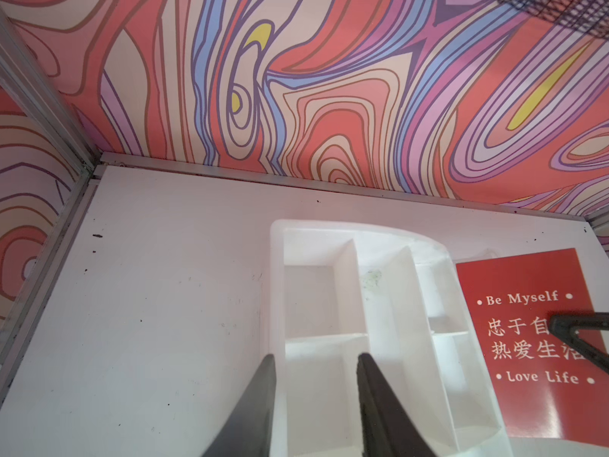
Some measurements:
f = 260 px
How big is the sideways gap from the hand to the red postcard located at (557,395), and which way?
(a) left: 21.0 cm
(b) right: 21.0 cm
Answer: b
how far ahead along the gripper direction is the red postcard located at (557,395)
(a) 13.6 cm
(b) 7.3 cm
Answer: b
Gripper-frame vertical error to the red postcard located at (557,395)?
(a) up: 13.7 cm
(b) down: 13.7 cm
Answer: b
